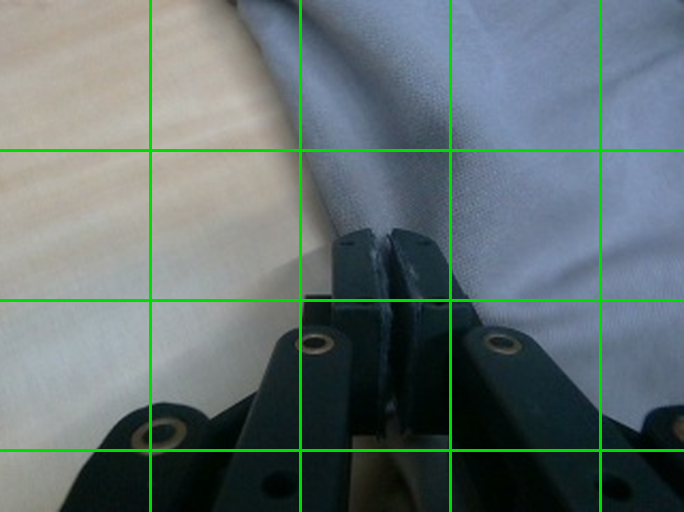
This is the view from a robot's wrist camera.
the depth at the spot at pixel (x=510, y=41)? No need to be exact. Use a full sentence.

In camera coordinates, the spot at pixel (x=510, y=41) has a depth of 15cm.

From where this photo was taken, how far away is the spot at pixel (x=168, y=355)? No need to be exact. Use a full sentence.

Along the camera's viewing axis, the spot at pixel (x=168, y=355) is 11cm out.

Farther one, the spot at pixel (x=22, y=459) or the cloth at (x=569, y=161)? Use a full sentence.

Of the spot at pixel (x=22, y=459) and the cloth at (x=569, y=161), the more remote from the camera is the cloth at (x=569, y=161).

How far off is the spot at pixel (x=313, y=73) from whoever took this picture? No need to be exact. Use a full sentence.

The z-distance from the camera to the spot at pixel (x=313, y=73) is 13cm.

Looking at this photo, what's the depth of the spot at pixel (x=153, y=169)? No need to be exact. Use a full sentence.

The z-distance from the camera to the spot at pixel (x=153, y=169) is 13cm.

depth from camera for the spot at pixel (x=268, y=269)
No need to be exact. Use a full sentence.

The camera is separated from the spot at pixel (x=268, y=269) by 12cm.

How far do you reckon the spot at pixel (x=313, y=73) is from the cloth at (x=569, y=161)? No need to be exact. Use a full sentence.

The spot at pixel (x=313, y=73) and the cloth at (x=569, y=161) sit about 8cm from each other.

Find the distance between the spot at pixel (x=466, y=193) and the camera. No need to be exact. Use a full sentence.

The distance between the lens and the spot at pixel (x=466, y=193) is 11cm.

